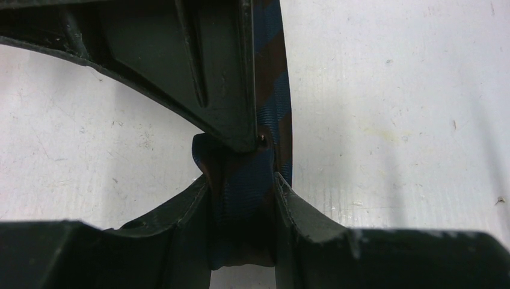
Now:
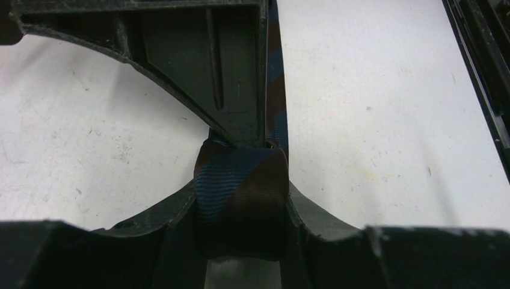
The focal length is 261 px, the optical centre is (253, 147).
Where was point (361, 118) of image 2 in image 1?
[380, 74]
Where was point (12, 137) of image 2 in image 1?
[47, 137]
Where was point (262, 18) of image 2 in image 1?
moved
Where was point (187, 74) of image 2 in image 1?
moved
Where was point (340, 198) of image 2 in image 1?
[359, 162]
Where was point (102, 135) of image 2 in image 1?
[124, 125]
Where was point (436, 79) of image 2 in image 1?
[471, 14]
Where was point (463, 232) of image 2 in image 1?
on the gripper
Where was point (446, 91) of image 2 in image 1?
[482, 28]
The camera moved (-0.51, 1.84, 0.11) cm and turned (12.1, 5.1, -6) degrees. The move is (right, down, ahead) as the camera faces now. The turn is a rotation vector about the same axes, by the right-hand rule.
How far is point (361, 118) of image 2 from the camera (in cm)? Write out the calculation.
Match in image 1: (380, 74)
Lens distortion: small
Without the rotation = (380, 74) rotated by (-12.1, -5.1, 6) degrees = (353, 144)
Shift in y = 144 − 118 = 26 px
Pixels from centre = 144 − 147 = -3 px
Depth = (focal length × move down − pixels from centre × move ahead) ÷ shift = (261 × 1.84 − (-3) × 0.11) ÷ 26 = (480.24 − (-0.33)) ÷ 26 = 480.57 ÷ 26 = 18.5 cm
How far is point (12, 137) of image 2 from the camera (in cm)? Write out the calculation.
Match in image 1: (47, 137)
Lens distortion: small
Without the rotation = (47, 137) rotated by (-12.1, -5.1, 6) degrees = (4, 169)
Shift in y = 169 − 137 = 32 px
Pixels from centre = 169 − 147 = 22 px
Depth = (focal length × move down − pixels from centre × move ahead) ÷ shift = (261 × 1.84 − 22 × 0.11) ÷ 32 = (480.24 − 2.42) ÷ 32 = 477.82 ÷ 32 = 14.9 cm
